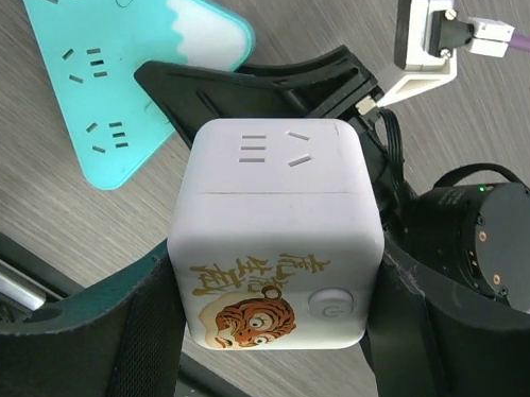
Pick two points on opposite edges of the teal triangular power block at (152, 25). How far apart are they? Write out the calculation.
Real size ~ 10.2 cm
Edges: (44, 63), (215, 4)
Apparent size = sqrt((215 - 44)**2 + (63 - 4)**2) = 181 px
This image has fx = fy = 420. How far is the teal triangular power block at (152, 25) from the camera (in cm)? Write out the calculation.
Distance = focal length * real size / apparent size = 420 * 10.2 / 181 = 23.7 cm
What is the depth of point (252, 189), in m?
0.118
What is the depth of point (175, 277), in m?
0.115
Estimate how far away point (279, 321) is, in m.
0.124
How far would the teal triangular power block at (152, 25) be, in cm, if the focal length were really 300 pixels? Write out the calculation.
Distance = focal length * real size / apparent size = 300 * 10.2 / 181 = 16.9 cm
